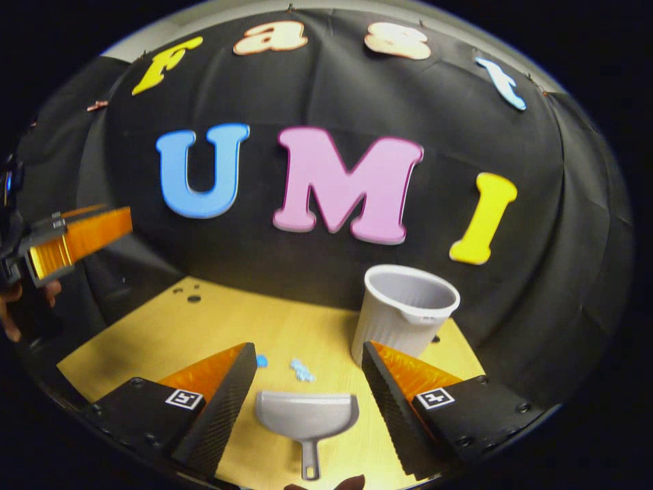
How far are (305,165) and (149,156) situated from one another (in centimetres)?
51.0

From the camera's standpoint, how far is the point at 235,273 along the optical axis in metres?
0.65

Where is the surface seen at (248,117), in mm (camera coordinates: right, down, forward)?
(-177, -349, 412)

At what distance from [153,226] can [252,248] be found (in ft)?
1.32

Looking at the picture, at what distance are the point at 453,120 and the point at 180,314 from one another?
3.255 ft

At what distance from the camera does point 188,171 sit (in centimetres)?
48.0

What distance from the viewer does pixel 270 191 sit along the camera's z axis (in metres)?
0.50

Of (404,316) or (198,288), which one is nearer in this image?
(404,316)

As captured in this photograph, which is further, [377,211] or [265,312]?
[265,312]

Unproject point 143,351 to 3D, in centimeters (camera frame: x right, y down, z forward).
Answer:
(-48.3, 32.6, 35.8)

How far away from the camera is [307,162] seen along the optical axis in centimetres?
45.4

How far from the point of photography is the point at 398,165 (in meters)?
0.44

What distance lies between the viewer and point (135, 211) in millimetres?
556

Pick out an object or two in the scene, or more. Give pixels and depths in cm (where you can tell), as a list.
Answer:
- white ribbed garbage bin (405, 309)
- grey dustpan (306, 414)
- yellow desktop (191, 327): 51.0 cm

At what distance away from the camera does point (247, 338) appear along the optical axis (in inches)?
20.48

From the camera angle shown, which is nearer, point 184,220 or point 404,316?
point 404,316

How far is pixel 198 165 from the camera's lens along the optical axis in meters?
0.47

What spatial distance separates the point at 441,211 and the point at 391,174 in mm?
166
